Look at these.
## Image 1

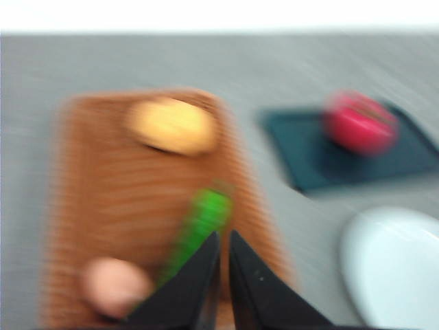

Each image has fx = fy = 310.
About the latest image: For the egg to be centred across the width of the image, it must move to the right.
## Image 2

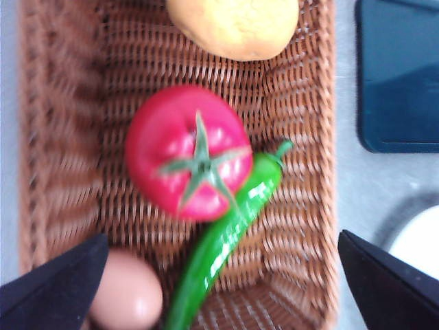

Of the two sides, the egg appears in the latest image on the left.
